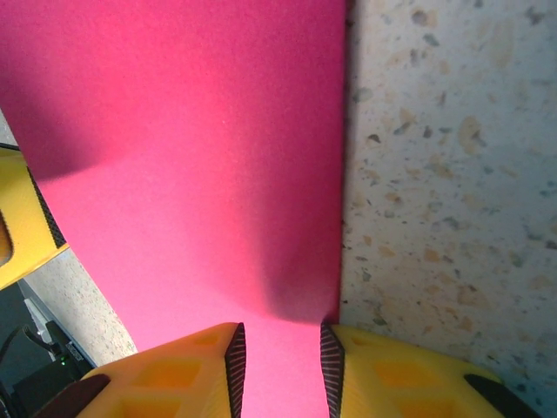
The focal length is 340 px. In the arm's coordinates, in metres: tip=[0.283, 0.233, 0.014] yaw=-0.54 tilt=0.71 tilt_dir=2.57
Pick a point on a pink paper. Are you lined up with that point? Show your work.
Pink paper: at (177, 125)
Where the gripper would land if it went straight down: (295, 329)
Gap right in the picture ≈ -0.035 m
Gap up in the picture ≈ 0.054 m
Picture right, in the arm's axes = (cos(yaw), sin(yaw)) = (cos(-0.54), sin(-0.54)) = (0.858, -0.514)
Picture up, in the arm's axes = (-sin(yaw), cos(yaw)) = (0.514, 0.858)
Move = gap right × picture right + gap up × picture up = -0.035 × (0.858, -0.514) + 0.054 × (0.514, 0.858) = (-0.002, 0.064) m
New position = tip + move = (0.283, 0.233) + (-0.002, 0.064) = (0.281, 0.297) m
Length of the move = √((-0.002)² + 0.064²) = 0.064 m
Lined up (within 0.02 m)? 0.064 ≥ 0.02, so no
